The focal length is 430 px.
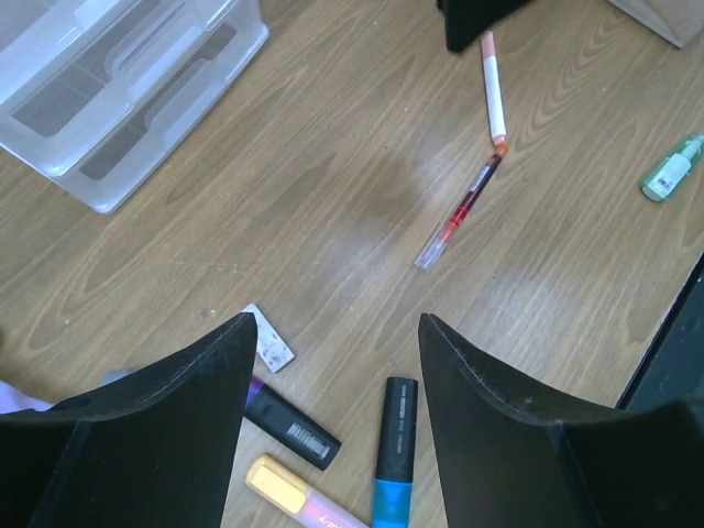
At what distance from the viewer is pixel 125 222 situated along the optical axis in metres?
0.362

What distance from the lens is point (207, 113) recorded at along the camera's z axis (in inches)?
15.51

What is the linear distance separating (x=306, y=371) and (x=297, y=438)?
50 millimetres

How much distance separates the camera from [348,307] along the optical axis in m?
0.352

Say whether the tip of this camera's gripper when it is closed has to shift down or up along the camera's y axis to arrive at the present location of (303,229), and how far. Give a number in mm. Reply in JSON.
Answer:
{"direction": "up", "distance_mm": 53}

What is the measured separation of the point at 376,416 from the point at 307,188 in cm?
19.9

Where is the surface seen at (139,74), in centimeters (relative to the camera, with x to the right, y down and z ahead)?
(-15.4, -14.0, 30.5)

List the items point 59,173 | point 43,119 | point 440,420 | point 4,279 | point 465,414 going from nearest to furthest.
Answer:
1. point 465,414
2. point 440,420
3. point 43,119
4. point 59,173
5. point 4,279

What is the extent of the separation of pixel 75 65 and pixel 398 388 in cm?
30.2

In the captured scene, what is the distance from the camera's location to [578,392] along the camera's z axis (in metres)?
0.344

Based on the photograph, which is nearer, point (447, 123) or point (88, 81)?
point (88, 81)

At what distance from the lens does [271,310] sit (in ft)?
1.143

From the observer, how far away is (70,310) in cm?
34.0

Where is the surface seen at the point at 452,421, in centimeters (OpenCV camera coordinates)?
(2.3, 3.6, 10.1)

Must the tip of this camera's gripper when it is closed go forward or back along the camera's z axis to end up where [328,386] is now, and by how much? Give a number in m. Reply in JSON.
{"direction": "forward", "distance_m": 0.186}

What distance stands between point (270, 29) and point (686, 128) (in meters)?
0.420

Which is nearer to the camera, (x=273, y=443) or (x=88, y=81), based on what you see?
(x=88, y=81)

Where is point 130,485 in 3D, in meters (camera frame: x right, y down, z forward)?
(-0.036, 0.034, 0.067)

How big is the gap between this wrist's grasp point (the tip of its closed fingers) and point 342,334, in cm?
20.0

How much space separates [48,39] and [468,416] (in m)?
0.293

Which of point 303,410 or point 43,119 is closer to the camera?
point 43,119

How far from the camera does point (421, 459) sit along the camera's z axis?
32.5 centimetres

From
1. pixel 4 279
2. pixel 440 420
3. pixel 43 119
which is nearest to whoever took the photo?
pixel 440 420

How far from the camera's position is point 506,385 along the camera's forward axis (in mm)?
84

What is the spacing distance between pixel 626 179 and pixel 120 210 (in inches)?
17.92

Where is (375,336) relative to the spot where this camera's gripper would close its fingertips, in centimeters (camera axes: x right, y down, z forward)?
(2.3, 3.5, 19.8)

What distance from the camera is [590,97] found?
419 millimetres
